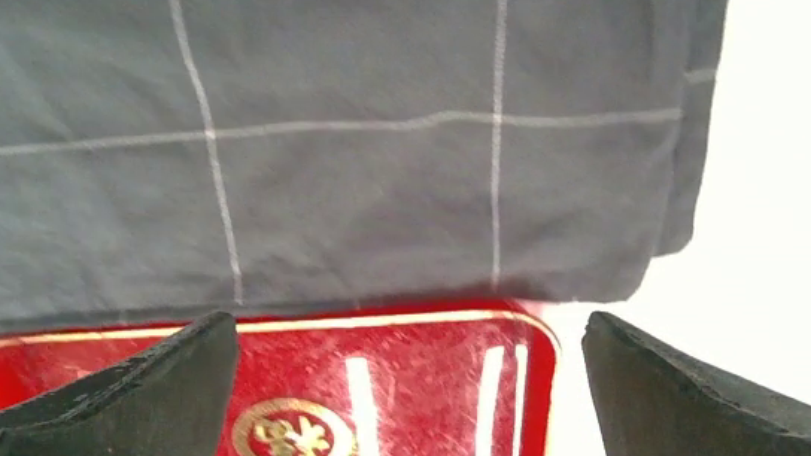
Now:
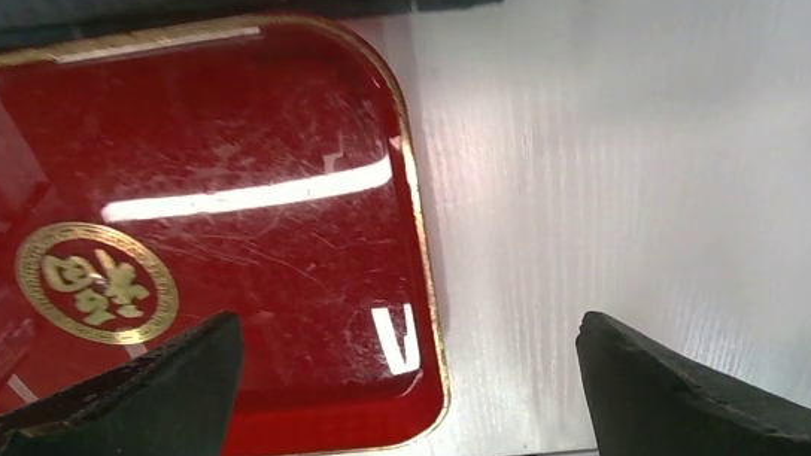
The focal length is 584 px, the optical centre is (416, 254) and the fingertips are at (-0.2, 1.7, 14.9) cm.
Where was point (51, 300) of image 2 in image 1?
[251, 447]
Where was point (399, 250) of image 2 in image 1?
[521, 427]
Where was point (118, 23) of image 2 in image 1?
[386, 301]
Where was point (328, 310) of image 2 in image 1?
out of view
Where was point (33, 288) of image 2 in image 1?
[241, 439]
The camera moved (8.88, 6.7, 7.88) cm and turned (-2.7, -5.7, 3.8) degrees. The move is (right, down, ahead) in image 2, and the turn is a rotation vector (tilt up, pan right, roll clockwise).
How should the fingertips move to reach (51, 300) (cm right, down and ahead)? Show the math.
In image 1: (251, 447)
Lens distortion: small
Without the rotation = (251, 447) rotated by (2.7, 5.7, -3.8) degrees = (326, 421)
Disparity in x = 326 - 51 = 275 px
Pixels from centre = 326 - 416 = -90 px
Depth = (focal length · move right - pixels from centre · move ahead) / disparity = (584 · 8.88 - (-90) · 7.88) / 275 = (5185.92 - (-709.2)) / 275 = 5895.12 / 275 = 21.4 cm
Right of the camera ≈ -13.5 cm
Down from the camera ≈ 1.7 cm
Offset = (right, down, depth) - fingertips = (-13.5, 1.7, 21.4) - (-0.2, 1.7, 14.9) = (-13.3, 0.0, 6.5) cm
Between the fingers? no
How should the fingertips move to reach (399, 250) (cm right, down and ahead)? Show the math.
In image 1: (521, 427)
Lens distortion: small
Without the rotation = (521, 427) rotated by (2.7, 5.7, -3.8) degrees = (591, 392)
Disparity in x = 591 - 399 = 192 px
Pixels from centre = 591 - 416 = 175 px
Depth = (focal length · move right - pixels from centre · move ahead) / disparity = (584 · 8.88 - 175 · 7.88) / 192 = (5185.92 - 1379) / 192 = 3806.92 / 192 = 19.8 cm
Right of the camera = (x - centre x) · depth / focal length = (399 - 416) · 19.8 / 584 = -0.6 cm
Down from the camera = (y - centre y) · depth / focal length = (250 - 254) · 19.8 / 584 = -0.1 cm
Offset = (right, down, depth) - fingertips = (-0.6, -0.1, 19.8) - (-0.2, 1.7, 14.9) = (-0.4, -1.8, 4.9) cm
Between the fingers? no
